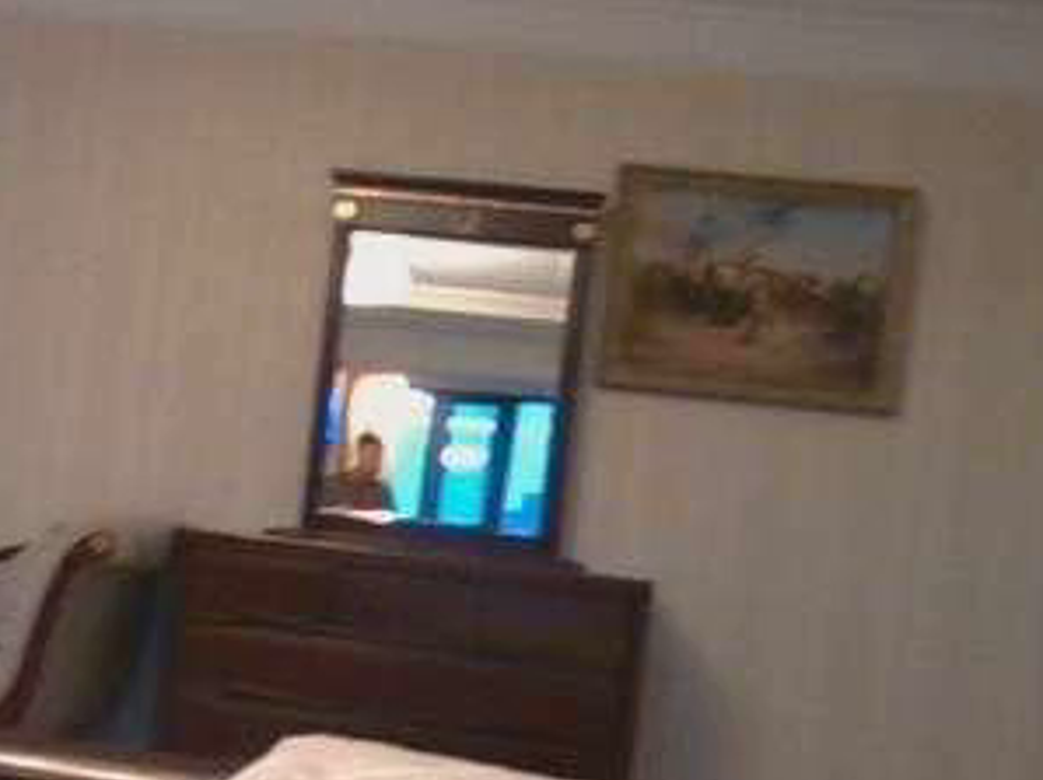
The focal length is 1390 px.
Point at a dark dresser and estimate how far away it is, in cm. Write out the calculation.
Location: (498, 659)
Edges: (173, 641), (637, 671)
Size in the image = √((637 − 173)² + (671 − 641)²) = 465 px
Actual size ≈ 109.1 cm
Depth = focal length × actual size / size in the image = 1390 × 109.1 / 465 = 326.1 cm
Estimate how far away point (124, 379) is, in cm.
381.6
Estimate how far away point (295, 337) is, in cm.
377.5
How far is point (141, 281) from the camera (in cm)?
382.1
